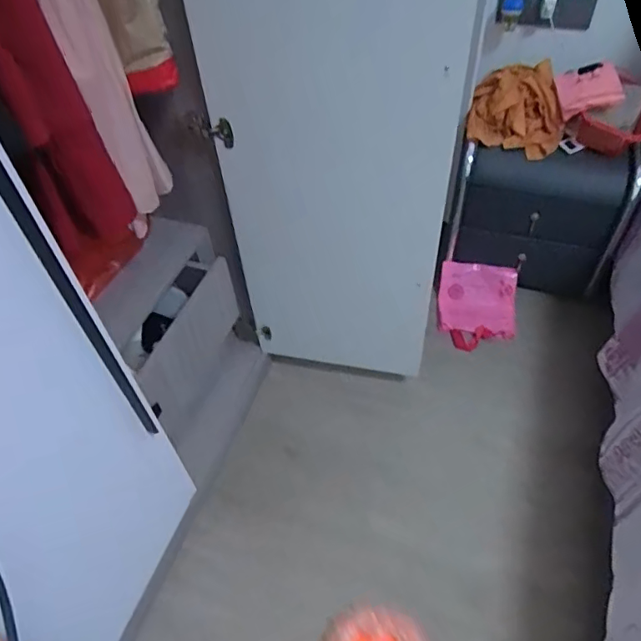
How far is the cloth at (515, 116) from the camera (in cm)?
139.1
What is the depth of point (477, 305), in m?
1.510
